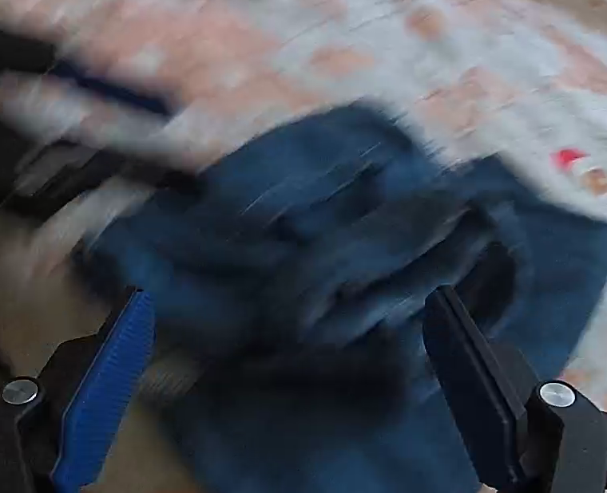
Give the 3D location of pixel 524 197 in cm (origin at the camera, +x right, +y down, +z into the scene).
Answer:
(12.4, -2.4, 25.5)

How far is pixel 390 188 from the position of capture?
219 mm

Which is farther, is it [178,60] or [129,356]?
[178,60]

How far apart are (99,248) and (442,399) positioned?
15.4 centimetres

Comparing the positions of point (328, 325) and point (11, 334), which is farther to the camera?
point (11, 334)

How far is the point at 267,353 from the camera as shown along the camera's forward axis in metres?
0.178

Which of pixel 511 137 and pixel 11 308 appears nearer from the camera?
pixel 11 308

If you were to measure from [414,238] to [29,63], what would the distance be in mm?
167

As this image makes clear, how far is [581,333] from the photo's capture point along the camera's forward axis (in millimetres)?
205

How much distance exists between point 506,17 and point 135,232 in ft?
1.459

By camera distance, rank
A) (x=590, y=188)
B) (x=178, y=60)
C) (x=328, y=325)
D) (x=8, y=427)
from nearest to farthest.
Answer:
(x=8, y=427)
(x=328, y=325)
(x=590, y=188)
(x=178, y=60)

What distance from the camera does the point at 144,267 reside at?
18.7 cm

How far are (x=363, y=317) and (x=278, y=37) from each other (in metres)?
0.295

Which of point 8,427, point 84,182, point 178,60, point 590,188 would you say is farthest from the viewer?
point 178,60

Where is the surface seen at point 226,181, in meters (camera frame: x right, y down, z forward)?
(-0.035, -0.029, 0.218)

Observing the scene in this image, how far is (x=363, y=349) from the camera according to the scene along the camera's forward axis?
172 millimetres

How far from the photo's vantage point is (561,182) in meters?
0.301

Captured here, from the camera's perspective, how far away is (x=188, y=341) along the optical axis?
182 mm

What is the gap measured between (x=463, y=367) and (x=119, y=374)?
0.227 ft

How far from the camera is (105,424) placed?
0.277ft

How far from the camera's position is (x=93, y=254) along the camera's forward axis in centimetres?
19.2

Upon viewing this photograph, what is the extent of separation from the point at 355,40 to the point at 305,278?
290 millimetres

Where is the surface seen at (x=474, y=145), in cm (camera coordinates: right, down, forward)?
(11.7, -6.6, 31.7)
